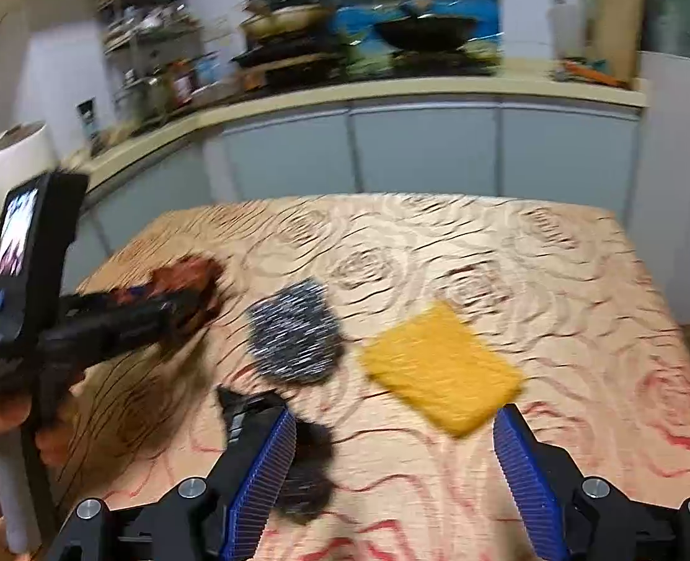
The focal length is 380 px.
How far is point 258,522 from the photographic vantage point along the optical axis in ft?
0.26

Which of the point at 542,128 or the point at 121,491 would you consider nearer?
the point at 121,491

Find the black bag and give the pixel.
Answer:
[299,470]

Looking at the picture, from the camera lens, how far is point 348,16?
3.893 ft

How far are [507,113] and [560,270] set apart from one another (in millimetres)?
678

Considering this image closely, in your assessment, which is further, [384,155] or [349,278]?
[384,155]

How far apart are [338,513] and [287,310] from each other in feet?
0.40

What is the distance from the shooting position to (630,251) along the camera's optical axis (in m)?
0.29

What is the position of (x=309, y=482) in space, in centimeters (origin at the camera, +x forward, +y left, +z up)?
(15.7, 1.9, -9.2)

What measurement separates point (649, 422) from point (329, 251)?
0.30 meters

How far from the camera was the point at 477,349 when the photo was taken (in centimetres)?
20.8

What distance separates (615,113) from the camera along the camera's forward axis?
0.71m

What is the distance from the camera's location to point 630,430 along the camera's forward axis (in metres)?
0.15

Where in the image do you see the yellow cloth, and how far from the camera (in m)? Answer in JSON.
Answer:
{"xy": [441, 374], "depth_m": 0.197}

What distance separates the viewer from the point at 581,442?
0.16 metres

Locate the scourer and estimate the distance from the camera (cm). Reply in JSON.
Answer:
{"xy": [292, 339], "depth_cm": 22.7}

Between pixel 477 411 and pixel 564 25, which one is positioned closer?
pixel 477 411

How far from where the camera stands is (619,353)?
199 mm

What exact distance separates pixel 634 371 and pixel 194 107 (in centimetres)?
141.4

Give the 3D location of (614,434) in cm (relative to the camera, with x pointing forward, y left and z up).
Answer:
(15.5, -14.3, -8.1)
